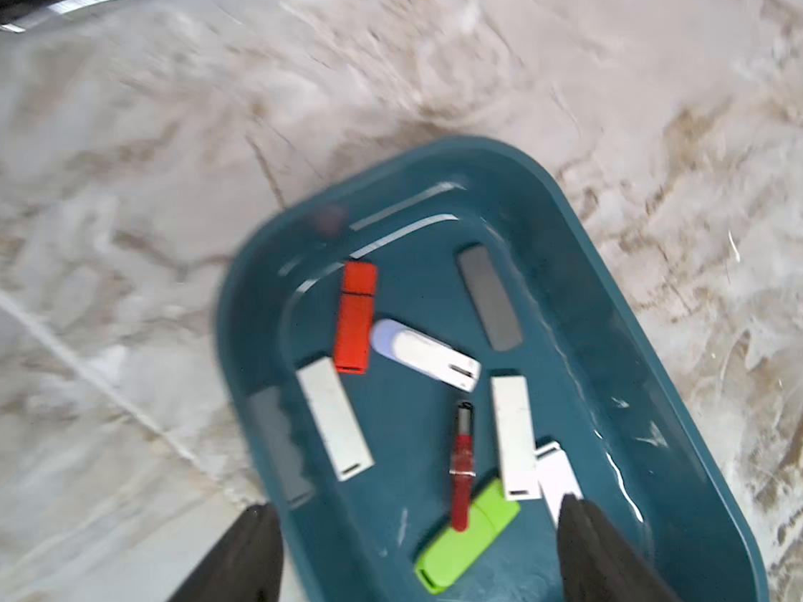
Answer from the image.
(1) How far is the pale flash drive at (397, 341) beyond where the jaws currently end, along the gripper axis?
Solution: About 5.6 inches
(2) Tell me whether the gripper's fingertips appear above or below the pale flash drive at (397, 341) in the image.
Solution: Below
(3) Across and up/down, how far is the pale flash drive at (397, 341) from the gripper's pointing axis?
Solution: Left: 0.5 inches; down: 2.6 inches
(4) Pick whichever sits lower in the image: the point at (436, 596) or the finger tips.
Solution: The point at (436, 596)
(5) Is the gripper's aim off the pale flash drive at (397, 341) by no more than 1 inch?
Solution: No
